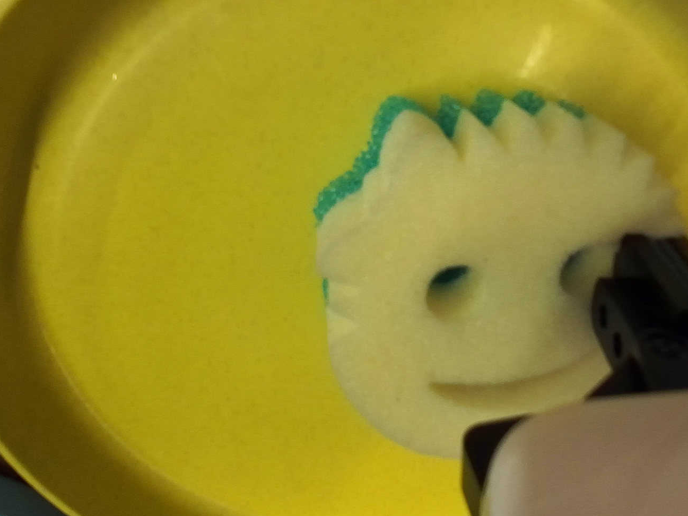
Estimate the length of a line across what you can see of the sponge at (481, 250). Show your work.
Actual size ≈ 10.0 cm
Edge pixels: (384, 434), (559, 103)
Size in the image = √((559 − 384)² + (434 − 103)²) = 374 px
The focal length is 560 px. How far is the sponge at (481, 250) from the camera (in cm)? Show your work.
Distance from the camera = focal length × actual size ÷ size in the image = 560 × 10.0 ÷ 374 = 15.0 cm
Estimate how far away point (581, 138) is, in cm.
13.6
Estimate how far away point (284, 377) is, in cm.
19.4
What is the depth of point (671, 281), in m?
0.12
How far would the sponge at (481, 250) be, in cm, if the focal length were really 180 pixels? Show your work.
Distance from the camera = focal length × actual size ÷ size in the image = 180 × 10.0 ÷ 374 = 4.8 cm
